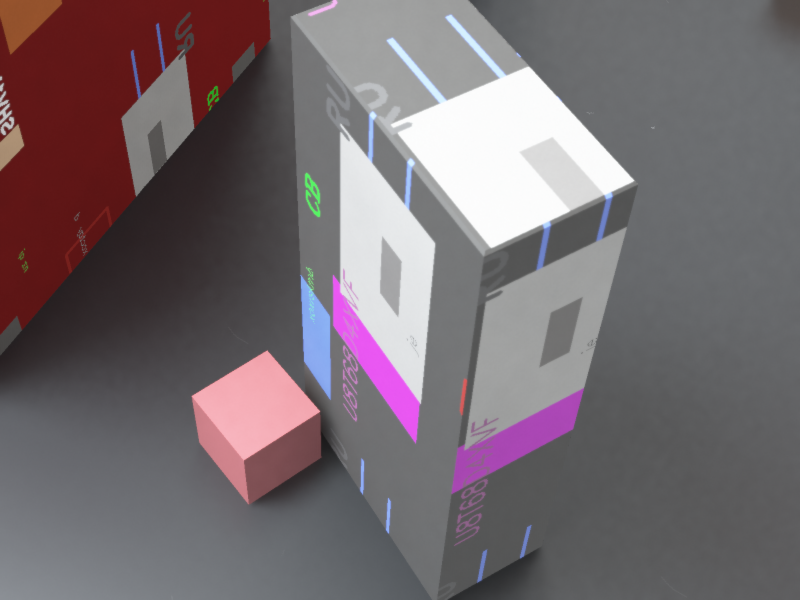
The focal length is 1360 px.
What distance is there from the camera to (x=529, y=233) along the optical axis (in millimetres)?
288

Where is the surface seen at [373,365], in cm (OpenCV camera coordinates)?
(-0.7, 1.8, 38.2)

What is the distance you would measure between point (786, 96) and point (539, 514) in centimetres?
24.4

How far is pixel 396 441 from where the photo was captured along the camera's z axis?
1.288 feet

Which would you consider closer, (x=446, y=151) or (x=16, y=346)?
(x=446, y=151)

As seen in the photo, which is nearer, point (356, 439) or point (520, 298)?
point (520, 298)

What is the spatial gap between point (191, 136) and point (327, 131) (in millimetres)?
219

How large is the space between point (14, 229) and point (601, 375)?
20.8 centimetres

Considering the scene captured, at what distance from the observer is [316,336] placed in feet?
1.380

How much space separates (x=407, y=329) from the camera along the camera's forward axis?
345 millimetres

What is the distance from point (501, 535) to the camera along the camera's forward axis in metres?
0.413

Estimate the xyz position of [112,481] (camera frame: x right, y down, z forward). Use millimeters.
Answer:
(-95, 60, 451)

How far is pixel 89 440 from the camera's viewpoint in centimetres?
46.0

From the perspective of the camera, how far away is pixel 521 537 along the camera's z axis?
0.425 metres

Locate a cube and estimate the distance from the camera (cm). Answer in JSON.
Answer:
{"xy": [258, 426], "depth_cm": 43.1}

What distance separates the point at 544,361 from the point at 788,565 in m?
0.154

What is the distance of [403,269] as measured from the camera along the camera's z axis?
32.9 cm

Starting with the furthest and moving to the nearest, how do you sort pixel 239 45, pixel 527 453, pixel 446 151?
1. pixel 239 45
2. pixel 527 453
3. pixel 446 151
